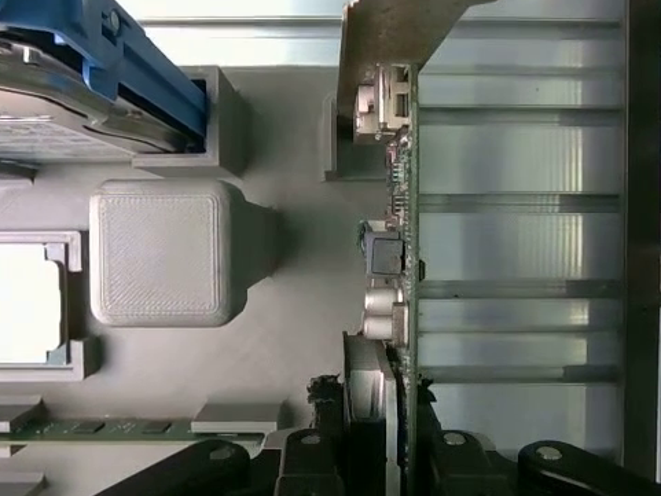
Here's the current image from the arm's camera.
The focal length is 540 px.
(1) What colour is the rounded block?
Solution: The rounded block is grey.
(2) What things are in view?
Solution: In view are a circuit board on edge, black gripper fingers, a rounded block, a drive with a blue bracket, a drive with a white label, a green memory stick in holders and a ridged metallic surface.
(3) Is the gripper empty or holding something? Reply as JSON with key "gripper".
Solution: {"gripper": "holding something"}
(4) What distance separates the tray at (294,319) from the camera? Measure in mm.
Solution: 246 mm.
(5) How far does the camera sit from pixel (124,410)? Measure in mm.
Solution: 248 mm.
(6) Taking depth into account, what's the distance between the tray at (294,319) and pixel (257,62)? Measure in mm.
Solution: 118 mm.
(7) Does the gap between the lens and pixel (653,142) exceed 300 mm? True or false?
Solution: False.
